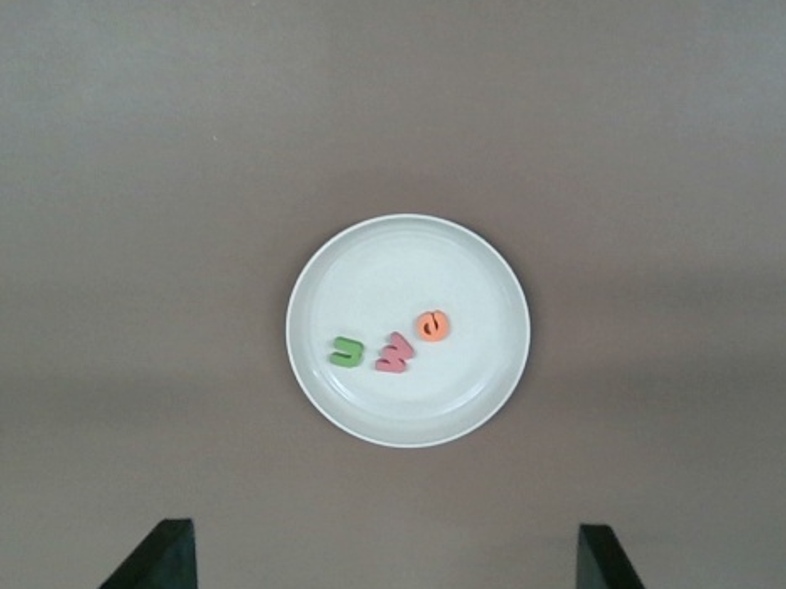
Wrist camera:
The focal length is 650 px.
As viewed from the wrist camera, by how much is the beige plate @ x=398, y=258 above or below the gripper's line (centimeters)?

up: 5.2 centimeters

How deep is the beige plate @ x=398, y=258 relative to the fingertips, in the gripper's pointing direction (centimeters)?

~37.8 centimeters

